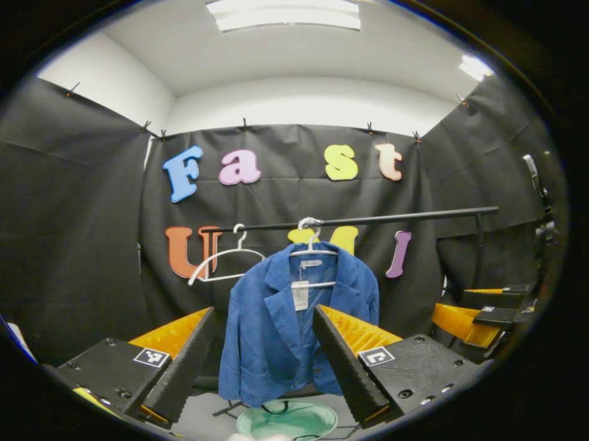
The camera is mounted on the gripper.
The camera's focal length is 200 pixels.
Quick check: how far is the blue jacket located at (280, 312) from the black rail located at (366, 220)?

28.1 cm

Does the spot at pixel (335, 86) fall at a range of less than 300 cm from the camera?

yep

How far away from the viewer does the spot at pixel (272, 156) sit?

98.0 cm

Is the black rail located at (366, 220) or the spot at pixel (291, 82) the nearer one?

the black rail located at (366, 220)

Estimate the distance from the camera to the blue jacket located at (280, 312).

36.8 cm

